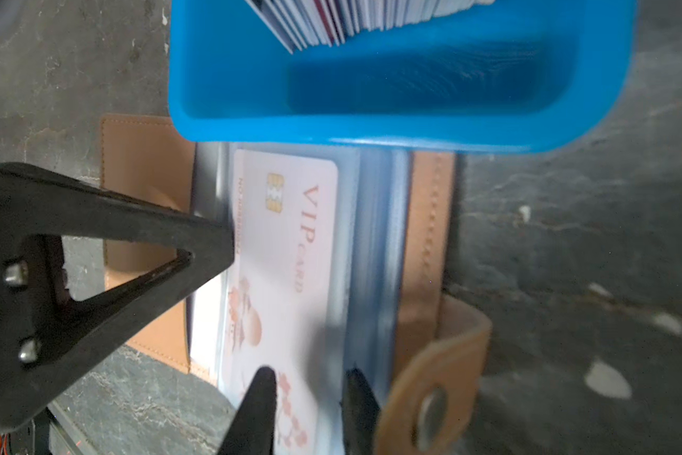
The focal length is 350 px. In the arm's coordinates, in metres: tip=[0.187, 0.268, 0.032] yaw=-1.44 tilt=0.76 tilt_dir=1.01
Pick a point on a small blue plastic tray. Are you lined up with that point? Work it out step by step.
Small blue plastic tray: pixel (497, 77)
Going straight down, the gripper lands at: (327, 375)
Gap right in the picture: about 0.040 m
Gap up in the picture: about 0.075 m
Picture right, in the arm's axes = (cos(yaw), sin(yaw)) = (cos(-1.44), sin(-1.44)) = (0.130, -0.991)
Picture up, in the arm's axes = (-sin(yaw), cos(yaw)) = (0.991, 0.130)
Move = gap right * picture right + gap up * picture up = 0.040 * (0.130, -0.991) + 0.075 * (0.991, 0.130) = (0.080, -0.030) m
Goal = tip + move = (0.187, 0.268) + (0.080, -0.030) = (0.267, 0.238) m
Length of the move = sqrt(0.080^2 + (-0.030)^2) = 0.085 m
Lined up (within 0.02 m)? 0.085 >= 0.02, so no
